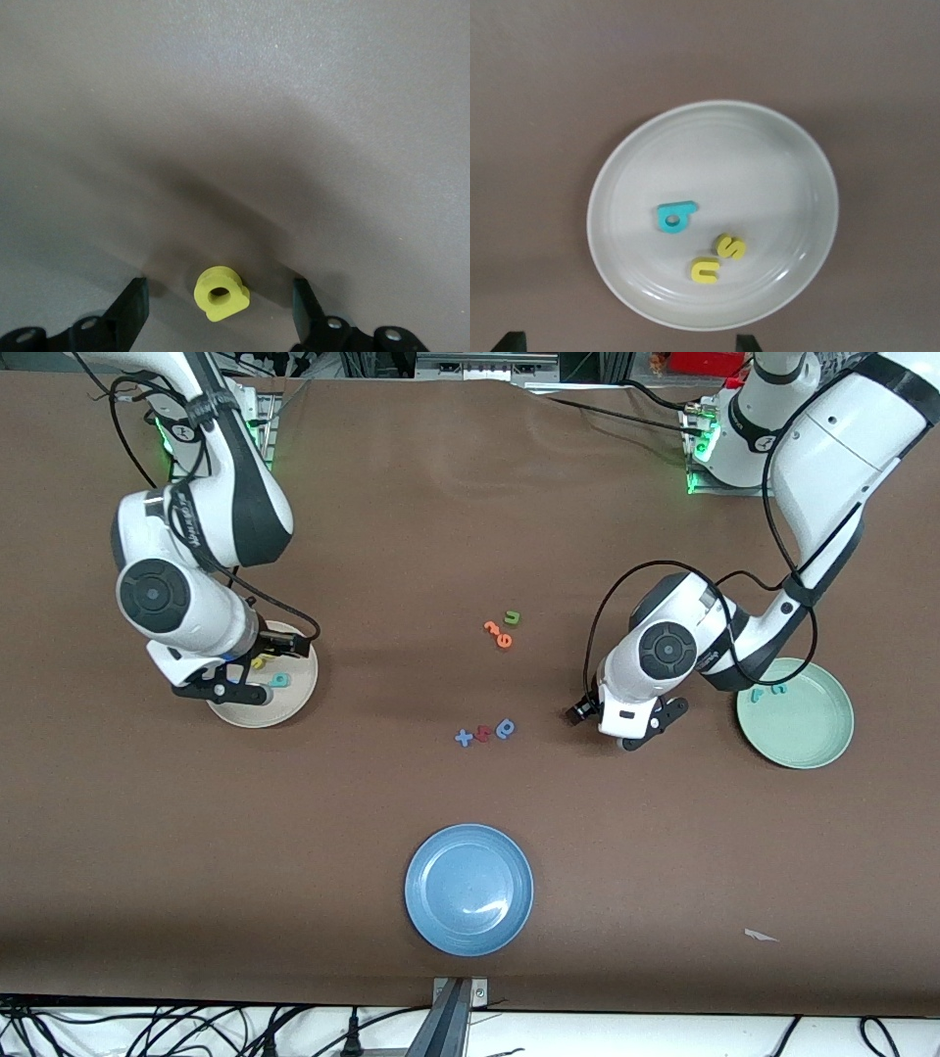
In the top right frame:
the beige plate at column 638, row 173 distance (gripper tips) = 5.9 in
